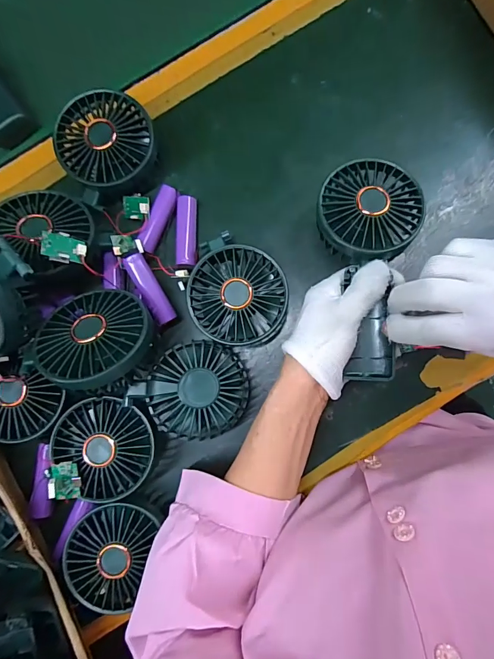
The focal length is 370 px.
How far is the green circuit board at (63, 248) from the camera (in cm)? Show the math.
Opposite edges: (39, 242), (86, 253)
Actual size ≈ 3.8 cm
Size in the image = sqrt((86 - 39)^2 + (253 - 242)^2) = 48 px
Depth = focal length * actual size / size in the image = 370 * 3.8 / 48 = 29.3 cm
